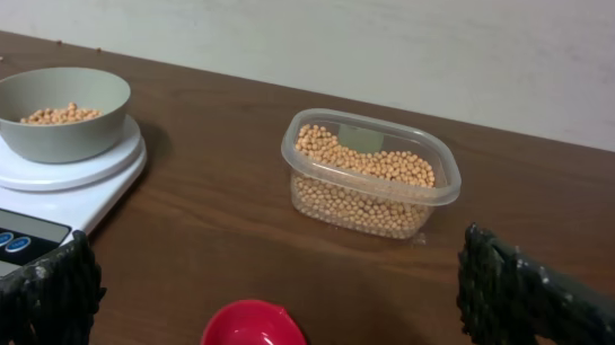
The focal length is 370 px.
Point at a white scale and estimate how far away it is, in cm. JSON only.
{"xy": [2, 205], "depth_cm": 28.7}
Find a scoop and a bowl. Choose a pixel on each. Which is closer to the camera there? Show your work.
Scoop: at (251, 323), depth ≈ 22.9 cm
Bowl: at (41, 89), depth ≈ 35.8 cm
Compare the depths: 22.9 < 35.8
Answer: scoop
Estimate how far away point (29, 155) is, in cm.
29.8
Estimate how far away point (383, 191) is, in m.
0.296
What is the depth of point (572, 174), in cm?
46.5
